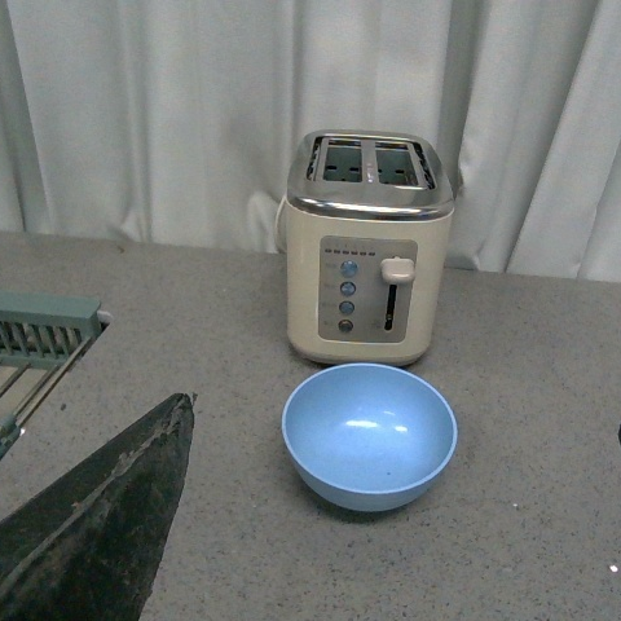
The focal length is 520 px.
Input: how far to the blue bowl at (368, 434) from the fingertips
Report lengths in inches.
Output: 14.3 in
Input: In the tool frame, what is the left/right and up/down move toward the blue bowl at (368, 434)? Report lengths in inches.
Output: 0.1 in right; 9.8 in down
